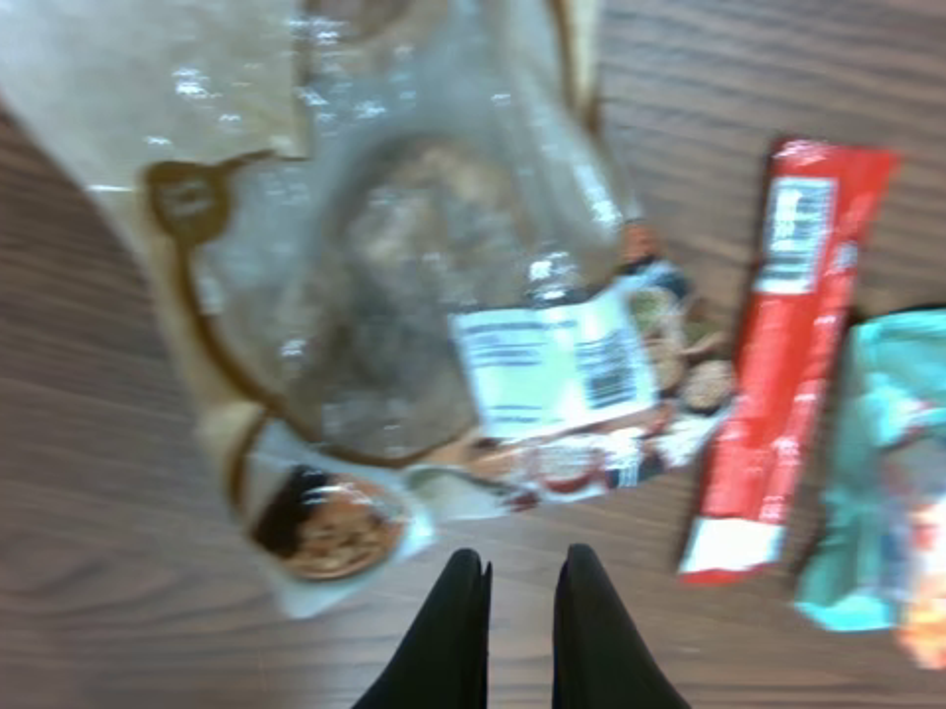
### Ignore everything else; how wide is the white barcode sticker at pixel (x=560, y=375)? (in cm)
About 4.7 cm

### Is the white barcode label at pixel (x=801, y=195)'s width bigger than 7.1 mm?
Yep

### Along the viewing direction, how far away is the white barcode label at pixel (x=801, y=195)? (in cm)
About 17.8 cm

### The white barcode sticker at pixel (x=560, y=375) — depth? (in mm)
About 169 mm

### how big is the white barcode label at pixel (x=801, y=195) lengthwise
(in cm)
About 3.2 cm

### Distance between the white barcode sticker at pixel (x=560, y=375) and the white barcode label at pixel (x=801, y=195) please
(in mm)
About 84 mm

